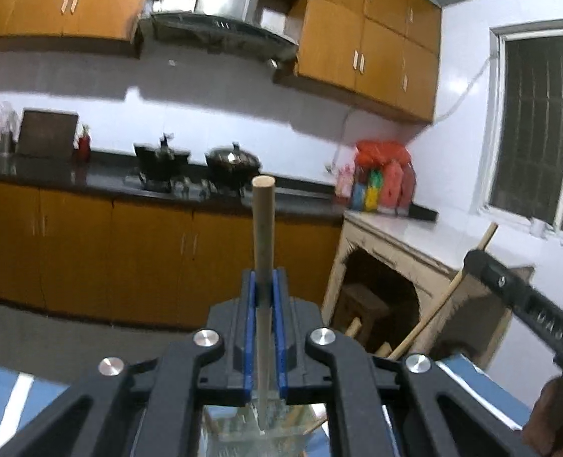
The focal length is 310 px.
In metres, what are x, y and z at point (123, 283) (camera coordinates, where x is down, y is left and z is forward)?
(0.290, 0.789, 1.387)

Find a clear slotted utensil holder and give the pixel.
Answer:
(250,447)

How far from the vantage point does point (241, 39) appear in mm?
1434

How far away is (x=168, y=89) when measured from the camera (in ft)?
5.538

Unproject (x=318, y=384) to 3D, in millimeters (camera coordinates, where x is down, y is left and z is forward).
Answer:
(39, -10, 70)

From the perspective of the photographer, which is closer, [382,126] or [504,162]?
[504,162]

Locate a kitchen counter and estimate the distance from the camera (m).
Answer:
(105,177), 1.386 m

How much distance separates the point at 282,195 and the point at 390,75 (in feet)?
3.577

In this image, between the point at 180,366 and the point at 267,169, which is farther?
the point at 267,169

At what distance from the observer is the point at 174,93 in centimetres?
171.0

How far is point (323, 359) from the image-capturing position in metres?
0.078

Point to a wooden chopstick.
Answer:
(263, 227)

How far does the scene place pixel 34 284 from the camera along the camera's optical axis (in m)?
1.214

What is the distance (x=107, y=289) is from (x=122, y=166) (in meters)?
0.769

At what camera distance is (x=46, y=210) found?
113.7cm

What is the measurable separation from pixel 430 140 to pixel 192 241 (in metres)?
1.801

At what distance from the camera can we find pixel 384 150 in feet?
7.038

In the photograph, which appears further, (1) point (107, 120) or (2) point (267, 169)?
(2) point (267, 169)

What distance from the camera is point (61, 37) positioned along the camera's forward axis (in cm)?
108.2

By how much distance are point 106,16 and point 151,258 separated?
4.256 ft
